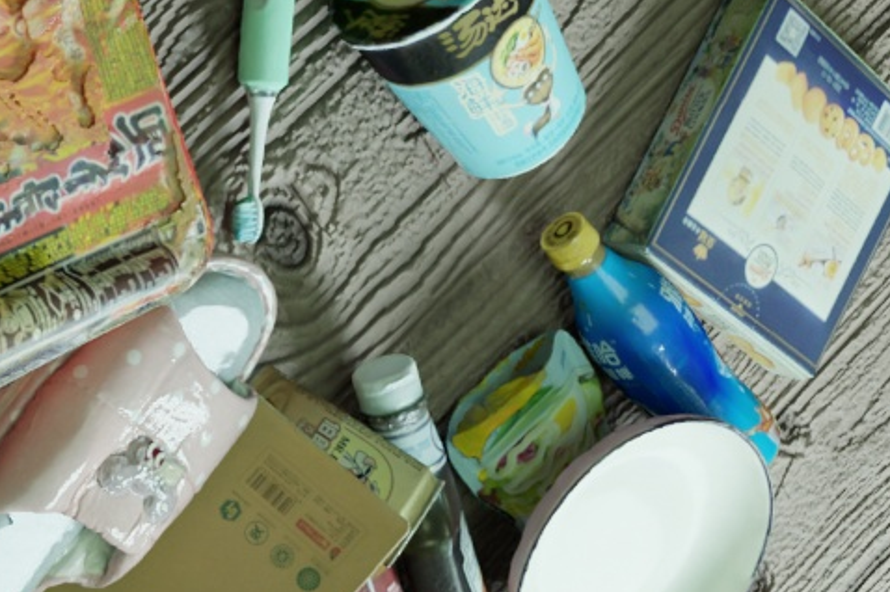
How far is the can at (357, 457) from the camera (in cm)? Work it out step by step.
Edge pixels: (265, 366), (429, 507)
Physical size ≈ 11.3 cm
Size in the image = √((429 − 265)² + (507 − 366)²) = 216 px
Focal length ≈ 1710 px
Depth = focal length × physical size ÷ size in the image = 1710 × 11.3 ÷ 216 = 89.5 cm
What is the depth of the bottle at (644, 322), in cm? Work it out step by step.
Edge pixels: (587, 220), (765, 462)
Physical size ≈ 18.1 cm
Size in the image = √((765 − 587)² + (462 − 220)²) = 300 px
Depth = focal length × physical size ÷ size in the image = 1710 × 18.1 ÷ 300 = 103.2 cm
